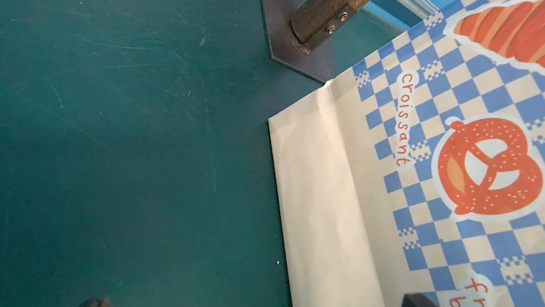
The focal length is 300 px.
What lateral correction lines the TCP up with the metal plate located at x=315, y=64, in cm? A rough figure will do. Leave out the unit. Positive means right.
+8

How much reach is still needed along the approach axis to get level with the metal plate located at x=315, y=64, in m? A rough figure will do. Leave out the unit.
0.33

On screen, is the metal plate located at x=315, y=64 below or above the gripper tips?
above

